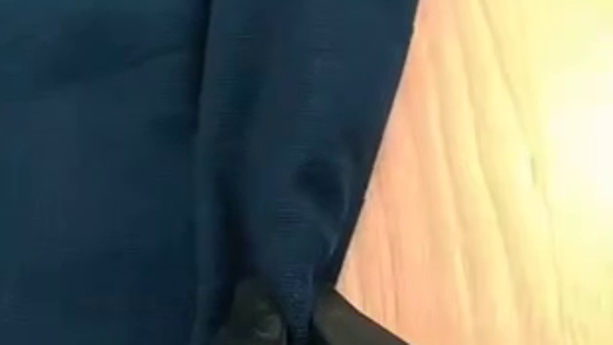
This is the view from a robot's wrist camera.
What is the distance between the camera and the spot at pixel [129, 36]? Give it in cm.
About 12.0 centimetres from the camera.

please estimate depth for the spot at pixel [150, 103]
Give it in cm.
The camera is 11.8 centimetres from the spot at pixel [150, 103].

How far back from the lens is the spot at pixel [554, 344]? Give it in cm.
Roughly 11.3 centimetres.

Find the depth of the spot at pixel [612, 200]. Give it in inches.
About 4.9 inches from the camera.

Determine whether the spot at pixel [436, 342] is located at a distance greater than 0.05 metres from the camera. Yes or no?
yes

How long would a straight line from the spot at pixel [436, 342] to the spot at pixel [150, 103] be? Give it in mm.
It's about 66 millimetres.

